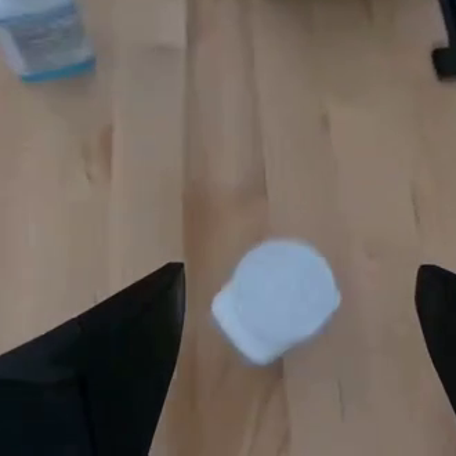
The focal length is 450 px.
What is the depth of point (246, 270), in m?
0.169
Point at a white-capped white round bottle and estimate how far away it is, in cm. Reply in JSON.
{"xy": [277, 299], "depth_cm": 16.5}
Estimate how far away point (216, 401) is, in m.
0.231
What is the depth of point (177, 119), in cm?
28.4
